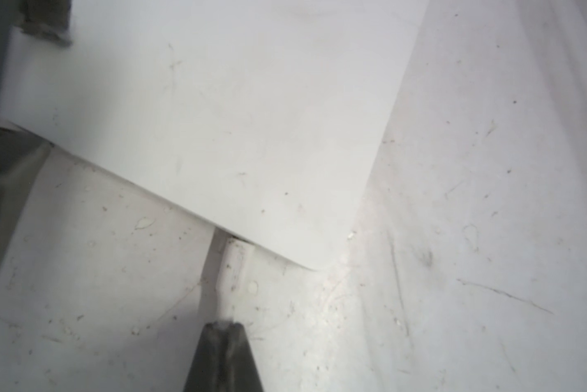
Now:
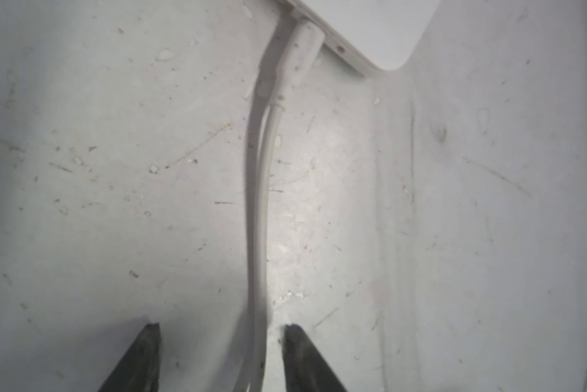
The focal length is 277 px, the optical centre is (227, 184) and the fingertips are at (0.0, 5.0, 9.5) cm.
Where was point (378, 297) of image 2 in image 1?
out of view
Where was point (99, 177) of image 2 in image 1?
[86, 344]
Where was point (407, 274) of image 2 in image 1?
out of view
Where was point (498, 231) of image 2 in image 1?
[517, 358]
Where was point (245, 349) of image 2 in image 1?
out of view
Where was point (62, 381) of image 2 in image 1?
out of view
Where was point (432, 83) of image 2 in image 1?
[407, 207]
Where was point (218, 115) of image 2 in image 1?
[193, 271]
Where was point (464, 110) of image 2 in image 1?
[448, 230]
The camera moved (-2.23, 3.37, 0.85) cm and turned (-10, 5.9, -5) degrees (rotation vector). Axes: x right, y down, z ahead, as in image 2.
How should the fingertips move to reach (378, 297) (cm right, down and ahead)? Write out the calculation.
Match in image 1: out of view, so can't triangulate
Depth ≈ 11.4 cm
Right of the camera ≈ 6.2 cm
Down from the camera ≈ 4.4 cm
From the fingertips = (right, down, depth) - fingertips = (6.2, 4.4, 11.4) - (0.0, 5.0, 9.5) = (6.2, -0.6, 1.9) cm
Is that point where the fingertips would close? no
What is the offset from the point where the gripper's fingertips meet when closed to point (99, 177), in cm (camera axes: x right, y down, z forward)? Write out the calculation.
Match in image 1: (86, 344)
Lens distortion: small, but non-square pixels can throw off triangulation
Depth ≈ 9.3 cm
Right of the camera = (x - centre x) × depth / focal length = (99 - 227) × 9.3 / 277 = -4.3 cm
Down from the camera = (y - centre y) × depth / focal length = (177 - 184) × 9.3 / 277 = -0.2 cm
From the fingertips = (right, down, depth) - fingertips = (-4.3, -0.2, 9.3) - (0.0, 5.0, 9.5) = (-4.3, -5.2, -0.2) cm
Is that point where the fingertips would close? no
